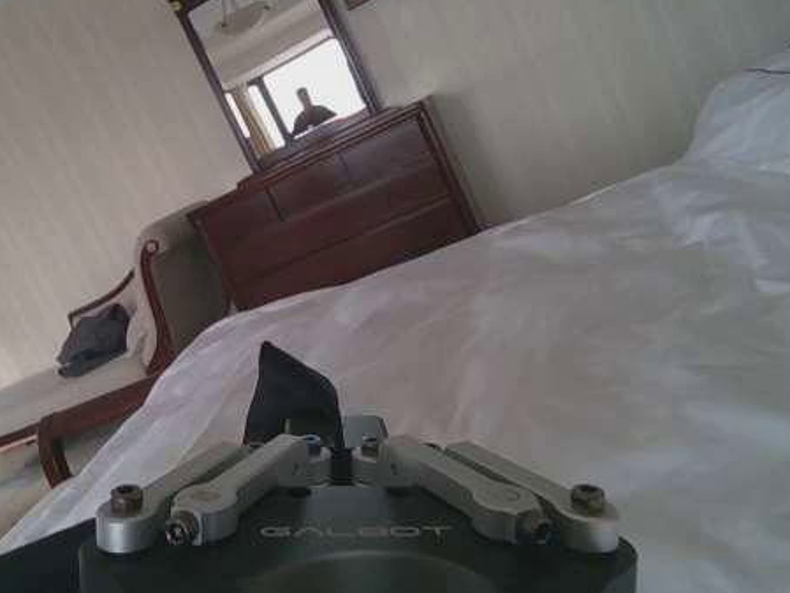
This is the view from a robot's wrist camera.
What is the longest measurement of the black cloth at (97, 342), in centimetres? Approx. 41 centimeters.
